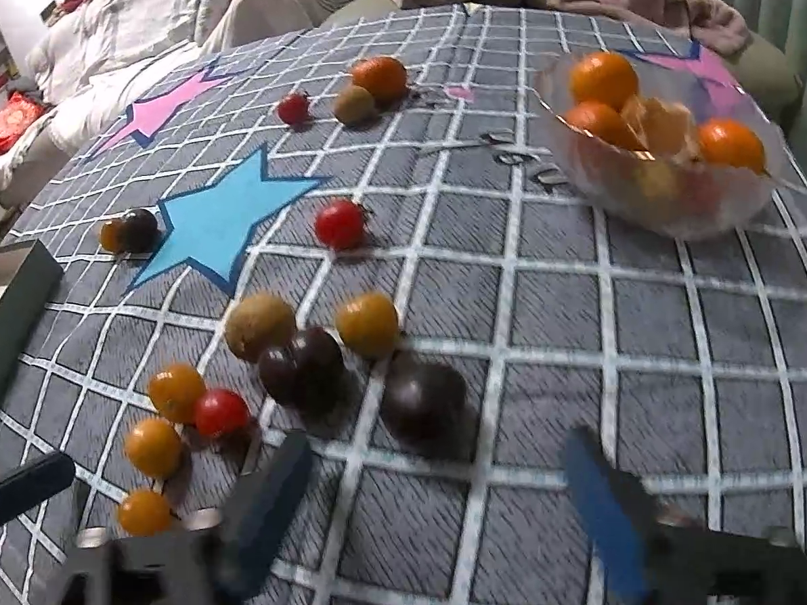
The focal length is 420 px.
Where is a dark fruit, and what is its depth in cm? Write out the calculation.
Position in the image: (422, 404)
Opposite edges: (381, 403), (464, 403)
Apparent span = 464 - 381 = 83 px
Physical span ≈ 2.4 cm
Distance from the camera = focal length · physical span / apparent span = 420 · 2.4 / 83 = 12.1 cm
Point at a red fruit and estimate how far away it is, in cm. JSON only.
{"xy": [223, 413], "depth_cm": 12.5}
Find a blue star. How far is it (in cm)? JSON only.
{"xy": [211, 224], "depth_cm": 20.7}
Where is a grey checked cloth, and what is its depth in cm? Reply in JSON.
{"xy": [730, 371], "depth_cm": 12.8}
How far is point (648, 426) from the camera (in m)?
0.122
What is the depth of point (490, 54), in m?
0.301
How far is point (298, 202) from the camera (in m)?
0.206
